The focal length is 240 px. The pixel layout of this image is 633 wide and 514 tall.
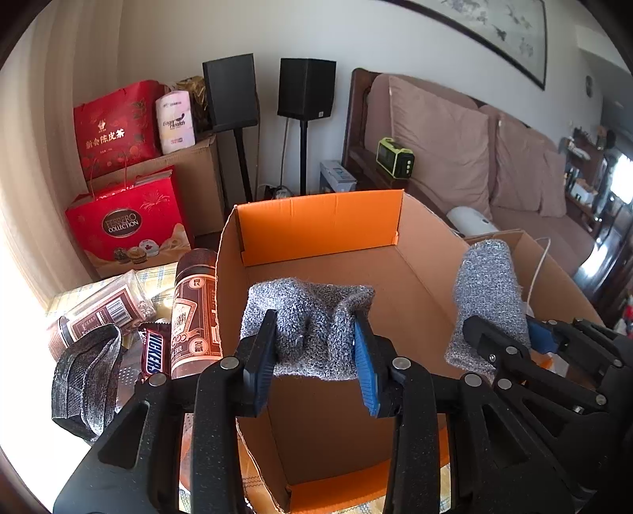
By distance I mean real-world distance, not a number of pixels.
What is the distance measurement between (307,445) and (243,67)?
75.0 centimetres

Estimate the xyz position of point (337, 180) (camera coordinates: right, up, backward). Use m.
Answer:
(0.081, 0.264, -0.842)

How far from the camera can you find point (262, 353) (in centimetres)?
7.8

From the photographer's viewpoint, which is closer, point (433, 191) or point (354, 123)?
point (433, 191)

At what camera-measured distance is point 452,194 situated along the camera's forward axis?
30.57 inches

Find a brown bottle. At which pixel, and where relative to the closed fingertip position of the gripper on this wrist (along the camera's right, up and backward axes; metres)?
(194, 312), offset (-0.104, -0.016, -0.058)

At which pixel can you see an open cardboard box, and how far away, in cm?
[317, 225], 31.9 cm

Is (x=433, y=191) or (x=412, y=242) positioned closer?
(x=412, y=242)

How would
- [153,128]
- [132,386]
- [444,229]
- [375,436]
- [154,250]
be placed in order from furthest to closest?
[154,250] > [153,128] > [444,229] > [375,436] > [132,386]

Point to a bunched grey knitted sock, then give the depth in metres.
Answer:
(313, 324), 0.103 metres

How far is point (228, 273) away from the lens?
0.225 m

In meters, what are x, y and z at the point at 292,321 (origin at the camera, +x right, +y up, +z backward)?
(-0.009, -0.028, -0.100)

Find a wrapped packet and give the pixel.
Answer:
(103, 312)

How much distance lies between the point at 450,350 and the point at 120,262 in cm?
71.2

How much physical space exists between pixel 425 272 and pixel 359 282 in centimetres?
9.5

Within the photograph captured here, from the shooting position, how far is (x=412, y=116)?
70.6 cm

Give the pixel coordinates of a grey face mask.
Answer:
[87,380]

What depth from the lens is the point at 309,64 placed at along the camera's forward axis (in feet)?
1.902

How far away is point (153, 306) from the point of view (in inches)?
9.48

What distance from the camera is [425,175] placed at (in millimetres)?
738

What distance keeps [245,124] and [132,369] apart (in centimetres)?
65.7

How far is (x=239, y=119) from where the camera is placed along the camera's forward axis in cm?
59.2
